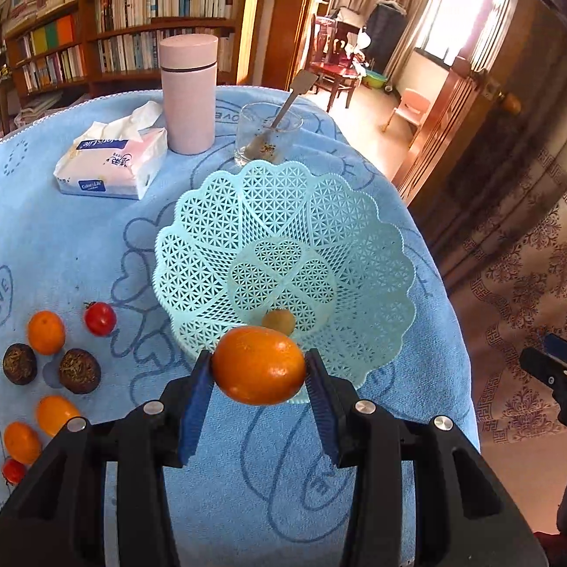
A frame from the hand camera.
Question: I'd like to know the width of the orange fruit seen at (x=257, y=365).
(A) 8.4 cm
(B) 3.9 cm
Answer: (B)

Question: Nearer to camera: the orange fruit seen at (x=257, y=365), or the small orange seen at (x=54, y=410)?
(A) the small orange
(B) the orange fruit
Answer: (B)

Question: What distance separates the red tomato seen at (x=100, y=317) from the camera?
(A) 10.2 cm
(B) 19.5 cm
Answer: (B)

